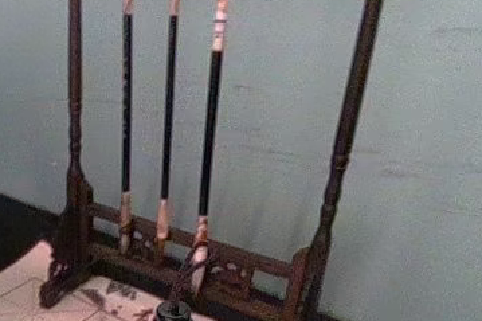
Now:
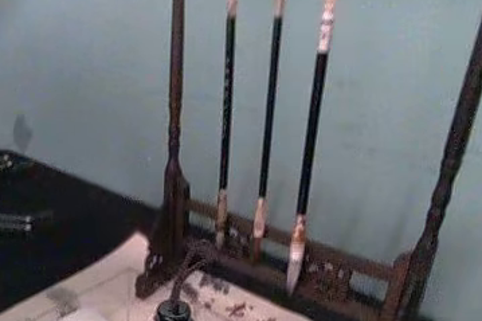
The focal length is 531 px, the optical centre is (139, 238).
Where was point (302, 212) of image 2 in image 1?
[204, 213]
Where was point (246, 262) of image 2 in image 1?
[151, 266]
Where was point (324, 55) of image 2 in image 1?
[218, 54]
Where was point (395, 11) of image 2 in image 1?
[284, 16]
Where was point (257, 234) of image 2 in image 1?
[161, 237]
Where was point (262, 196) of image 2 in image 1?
[164, 198]
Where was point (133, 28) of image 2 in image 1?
[32, 30]
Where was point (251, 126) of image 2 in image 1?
[153, 130]
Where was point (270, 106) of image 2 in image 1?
[168, 106]
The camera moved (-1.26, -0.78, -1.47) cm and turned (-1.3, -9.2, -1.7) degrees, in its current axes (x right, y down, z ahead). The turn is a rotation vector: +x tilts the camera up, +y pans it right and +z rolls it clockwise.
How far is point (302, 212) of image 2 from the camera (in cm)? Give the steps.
In image 1: (204, 213)
Lens distortion: small
Corrected for the turn = (204, 213) rotated by (1.3, 9.2, 1.7) degrees = (294, 203)
Shift in y = 203 - 212 = -9 px, too small to triangulate
Depth by eye: about 45.4 cm
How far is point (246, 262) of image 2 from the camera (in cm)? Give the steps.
In image 1: (151, 266)
Lens distortion: small
Corrected for the turn = (151, 266) rotated by (1.3, 9.2, 1.7) degrees = (237, 256)
Shift in x = 237 - 246 = -9 px, too small to triangulate
Depth by eye: about 53.1 cm
